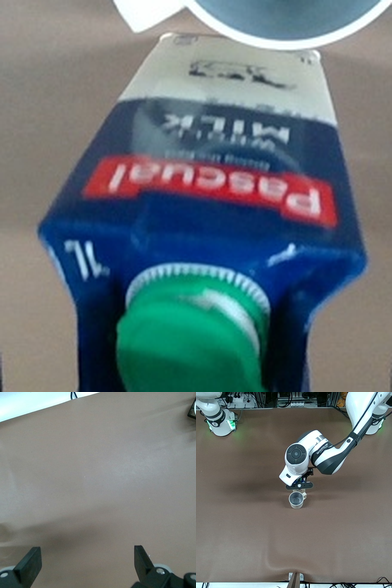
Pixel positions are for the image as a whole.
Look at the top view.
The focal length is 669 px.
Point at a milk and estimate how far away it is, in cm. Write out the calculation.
Location: (210, 234)
Edges: (59, 274), (332, 294)
Apparent size = sqrt((332 - 59)^2 + (294 - 274)^2) = 274 px
Real size ≈ 5.8 cm
Depth = focal length * real size / apparent size = 669 * 5.8 / 274 = 14.2 cm
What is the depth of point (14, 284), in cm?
36.5
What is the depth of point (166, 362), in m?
0.13
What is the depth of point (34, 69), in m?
0.32
